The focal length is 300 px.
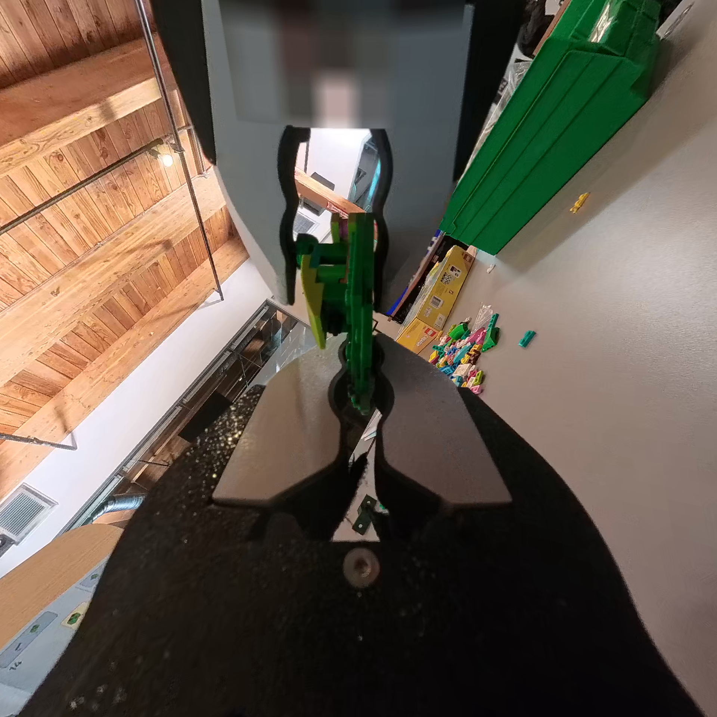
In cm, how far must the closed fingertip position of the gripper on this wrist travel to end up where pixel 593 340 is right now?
15.9

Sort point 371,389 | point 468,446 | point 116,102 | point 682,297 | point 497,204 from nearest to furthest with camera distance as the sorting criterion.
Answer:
point 468,446 → point 371,389 → point 682,297 → point 497,204 → point 116,102

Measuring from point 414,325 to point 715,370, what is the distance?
0.525 m

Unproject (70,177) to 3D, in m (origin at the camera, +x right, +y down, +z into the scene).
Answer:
(-2.233, -1.404, 2.334)

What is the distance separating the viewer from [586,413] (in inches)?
6.51

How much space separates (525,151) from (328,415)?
496mm

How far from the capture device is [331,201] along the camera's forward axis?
3804 mm

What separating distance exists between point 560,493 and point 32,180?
3393 mm

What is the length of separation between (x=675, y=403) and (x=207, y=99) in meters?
0.206

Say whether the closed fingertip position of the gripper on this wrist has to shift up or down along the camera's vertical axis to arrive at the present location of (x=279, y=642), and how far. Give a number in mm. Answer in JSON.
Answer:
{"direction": "down", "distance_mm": 49}

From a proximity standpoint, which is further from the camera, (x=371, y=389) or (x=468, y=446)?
(x=371, y=389)

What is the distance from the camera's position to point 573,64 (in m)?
0.324

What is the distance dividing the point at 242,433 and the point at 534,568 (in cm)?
6.9

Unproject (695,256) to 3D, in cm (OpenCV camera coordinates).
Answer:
(17.8, -5.4, 15.8)

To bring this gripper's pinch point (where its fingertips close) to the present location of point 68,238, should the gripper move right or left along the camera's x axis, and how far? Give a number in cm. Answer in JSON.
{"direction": "left", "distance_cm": 247.1}

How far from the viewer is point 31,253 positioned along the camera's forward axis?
2.376 m

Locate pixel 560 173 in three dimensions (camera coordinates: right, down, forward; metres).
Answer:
(0.277, -0.254, 0.413)

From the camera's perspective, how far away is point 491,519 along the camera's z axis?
60mm

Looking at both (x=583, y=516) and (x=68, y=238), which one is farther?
(x=68, y=238)

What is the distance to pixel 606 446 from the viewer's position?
0.144 meters

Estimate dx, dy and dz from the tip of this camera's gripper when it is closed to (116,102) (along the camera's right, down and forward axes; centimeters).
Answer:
(-160.0, -168.4, 184.3)

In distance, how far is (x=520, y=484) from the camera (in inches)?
2.63

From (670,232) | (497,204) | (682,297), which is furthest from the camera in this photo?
(497,204)

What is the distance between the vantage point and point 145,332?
383.2 centimetres

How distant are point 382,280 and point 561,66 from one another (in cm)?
41.5

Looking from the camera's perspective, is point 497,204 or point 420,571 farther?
point 497,204

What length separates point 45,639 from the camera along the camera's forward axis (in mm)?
356
